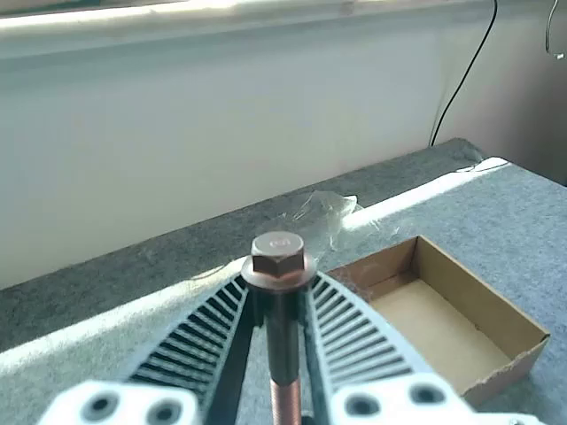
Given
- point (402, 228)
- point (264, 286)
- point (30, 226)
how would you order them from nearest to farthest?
point (264, 286) < point (30, 226) < point (402, 228)

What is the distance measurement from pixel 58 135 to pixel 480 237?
501 millimetres

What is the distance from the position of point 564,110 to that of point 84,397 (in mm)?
1119

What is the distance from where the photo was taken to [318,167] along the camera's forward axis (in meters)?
0.610

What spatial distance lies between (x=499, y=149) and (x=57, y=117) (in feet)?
2.706

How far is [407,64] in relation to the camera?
0.597 meters

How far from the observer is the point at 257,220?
1.803 ft

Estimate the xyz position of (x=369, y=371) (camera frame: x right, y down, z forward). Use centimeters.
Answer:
(1.9, 3.4, 8.6)

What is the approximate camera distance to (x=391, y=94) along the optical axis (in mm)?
610

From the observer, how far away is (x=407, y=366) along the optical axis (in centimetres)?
8.5

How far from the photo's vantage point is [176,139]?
1.544 ft

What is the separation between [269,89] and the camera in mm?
500

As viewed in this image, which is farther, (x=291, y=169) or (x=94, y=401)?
(x=291, y=169)

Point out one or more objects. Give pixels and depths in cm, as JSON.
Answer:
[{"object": "copper bolt", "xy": [279, 311], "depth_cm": 11.3}]

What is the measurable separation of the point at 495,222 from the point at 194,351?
535 millimetres

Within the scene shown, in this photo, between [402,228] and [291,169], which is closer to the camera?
[402,228]

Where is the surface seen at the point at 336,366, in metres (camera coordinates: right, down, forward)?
(0.012, 0.034, 0.088)

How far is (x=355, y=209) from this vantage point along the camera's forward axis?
56.4 centimetres
